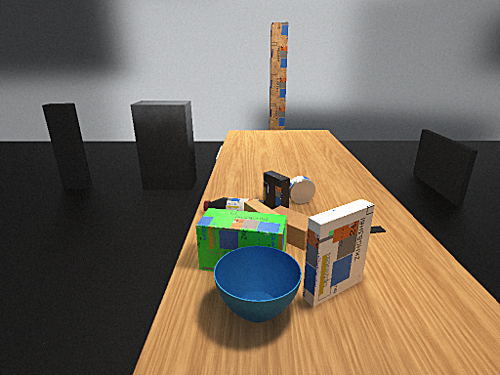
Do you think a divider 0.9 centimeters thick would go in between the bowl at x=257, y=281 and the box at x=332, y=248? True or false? true
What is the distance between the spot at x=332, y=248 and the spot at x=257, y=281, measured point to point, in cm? 16.5
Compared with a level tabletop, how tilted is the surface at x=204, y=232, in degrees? 90
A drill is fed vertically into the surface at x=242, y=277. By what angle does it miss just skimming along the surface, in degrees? 32
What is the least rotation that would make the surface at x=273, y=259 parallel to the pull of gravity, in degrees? 15
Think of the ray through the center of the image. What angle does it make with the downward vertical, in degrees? 67
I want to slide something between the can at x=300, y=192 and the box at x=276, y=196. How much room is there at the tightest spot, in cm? 4.0
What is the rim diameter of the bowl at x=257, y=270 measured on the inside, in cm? 14.7
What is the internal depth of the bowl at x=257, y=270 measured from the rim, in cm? 7.9
